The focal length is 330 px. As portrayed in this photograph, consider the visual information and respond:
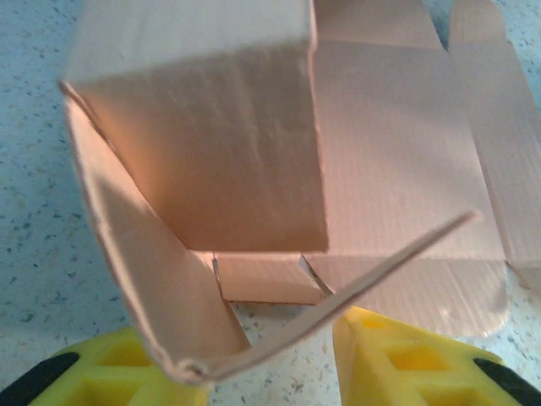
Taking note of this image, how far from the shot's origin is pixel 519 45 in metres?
0.236

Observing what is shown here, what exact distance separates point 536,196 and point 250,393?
179 mm

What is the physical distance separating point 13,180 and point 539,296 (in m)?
0.253

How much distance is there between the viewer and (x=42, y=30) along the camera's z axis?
0.655 feet

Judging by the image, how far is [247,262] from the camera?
5.62 inches

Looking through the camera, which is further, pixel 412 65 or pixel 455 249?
pixel 412 65

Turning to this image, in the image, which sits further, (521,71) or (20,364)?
(521,71)

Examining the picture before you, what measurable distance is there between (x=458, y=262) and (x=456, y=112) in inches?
3.87

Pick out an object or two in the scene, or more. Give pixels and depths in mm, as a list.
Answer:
- speckled table (34,211): 148 mm

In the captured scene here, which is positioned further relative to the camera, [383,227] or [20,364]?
[383,227]

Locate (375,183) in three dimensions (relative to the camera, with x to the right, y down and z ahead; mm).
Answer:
(55, -10, 172)

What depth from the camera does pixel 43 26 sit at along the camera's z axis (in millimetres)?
200

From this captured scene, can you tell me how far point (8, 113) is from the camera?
0.170 m

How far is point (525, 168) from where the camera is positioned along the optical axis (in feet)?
0.608

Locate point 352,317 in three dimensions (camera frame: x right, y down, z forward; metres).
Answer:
(0.020, 0.028, 0.080)

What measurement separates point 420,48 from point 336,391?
218 mm

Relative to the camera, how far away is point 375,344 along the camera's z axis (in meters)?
0.068

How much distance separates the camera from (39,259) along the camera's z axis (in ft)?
0.456
